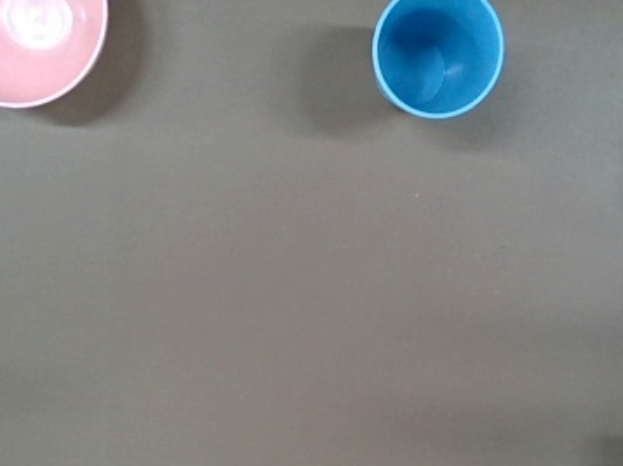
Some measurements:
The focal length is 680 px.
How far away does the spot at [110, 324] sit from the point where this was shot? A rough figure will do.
22 inches

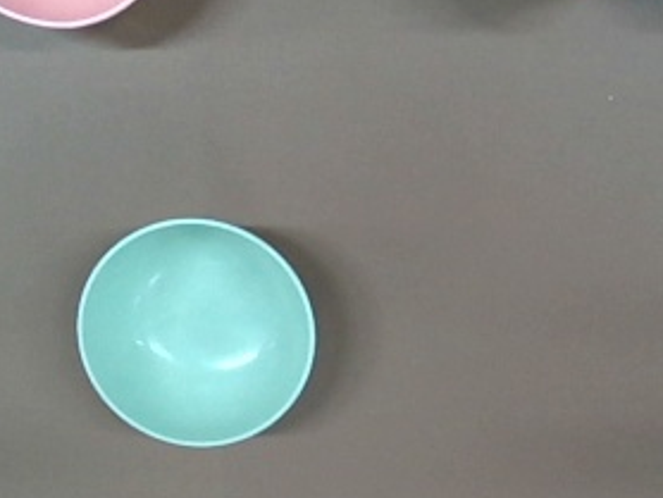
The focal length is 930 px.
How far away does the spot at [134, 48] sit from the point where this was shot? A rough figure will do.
22 inches

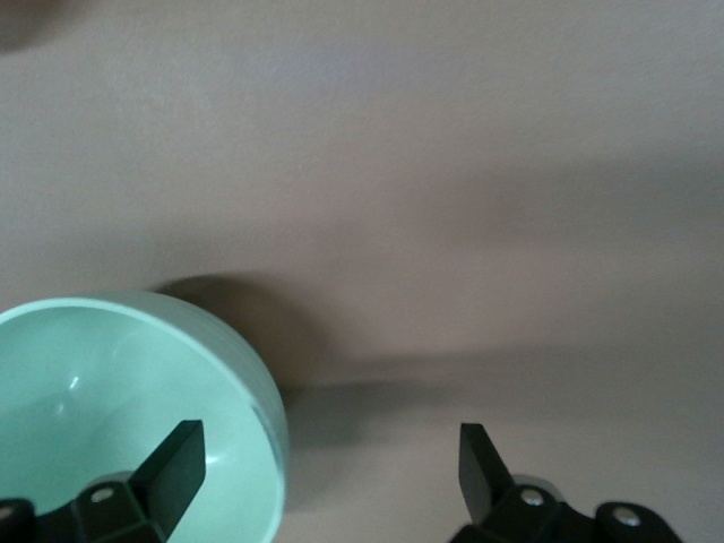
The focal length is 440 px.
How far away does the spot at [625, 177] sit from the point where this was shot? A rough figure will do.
7 inches

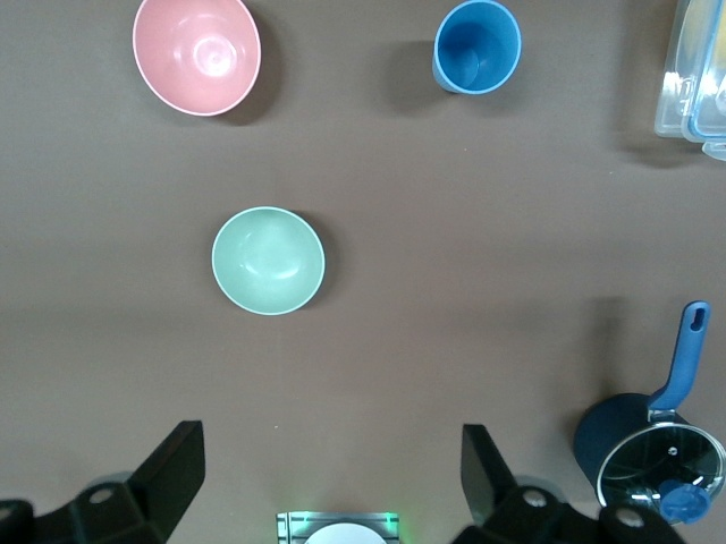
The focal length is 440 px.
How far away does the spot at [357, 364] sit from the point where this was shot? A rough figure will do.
25 inches

